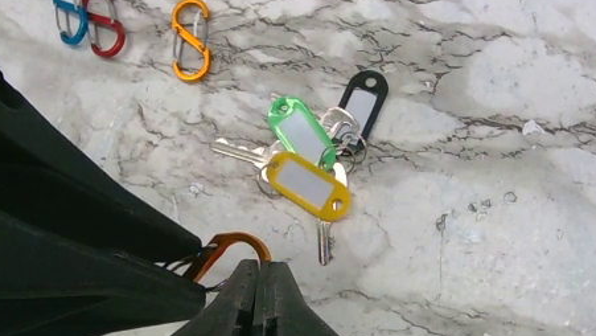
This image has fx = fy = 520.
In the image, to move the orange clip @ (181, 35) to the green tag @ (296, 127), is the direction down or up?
down
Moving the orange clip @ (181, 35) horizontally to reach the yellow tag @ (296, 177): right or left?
right
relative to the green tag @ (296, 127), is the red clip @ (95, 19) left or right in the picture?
left
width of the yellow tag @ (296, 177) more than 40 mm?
nope
